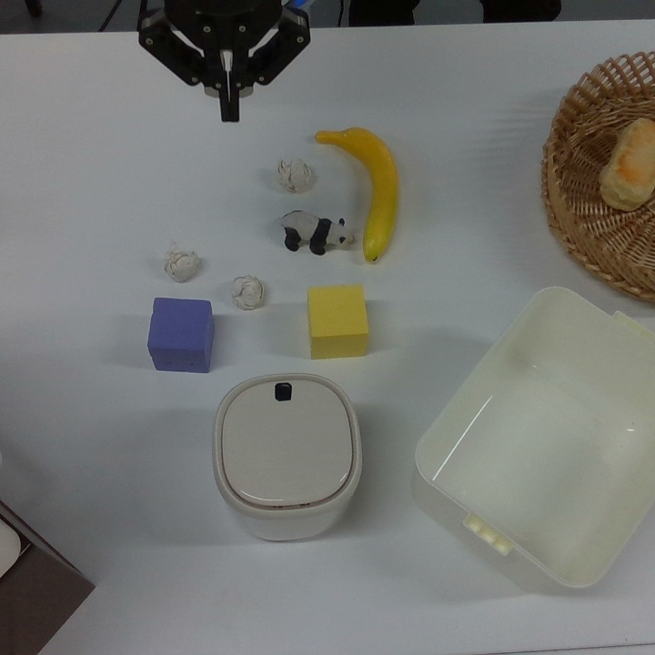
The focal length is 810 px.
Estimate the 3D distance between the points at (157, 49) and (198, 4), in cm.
7.0
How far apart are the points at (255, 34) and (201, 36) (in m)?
0.040
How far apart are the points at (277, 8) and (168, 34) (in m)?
0.083
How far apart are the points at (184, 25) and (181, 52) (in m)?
0.045
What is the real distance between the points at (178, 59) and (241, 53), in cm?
4.8
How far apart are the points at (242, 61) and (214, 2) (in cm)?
7.4
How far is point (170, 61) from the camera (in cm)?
61.2
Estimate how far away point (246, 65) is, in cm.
61.3
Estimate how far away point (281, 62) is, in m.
0.619
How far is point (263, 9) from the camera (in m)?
0.578
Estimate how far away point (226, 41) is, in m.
0.600
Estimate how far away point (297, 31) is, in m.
0.597
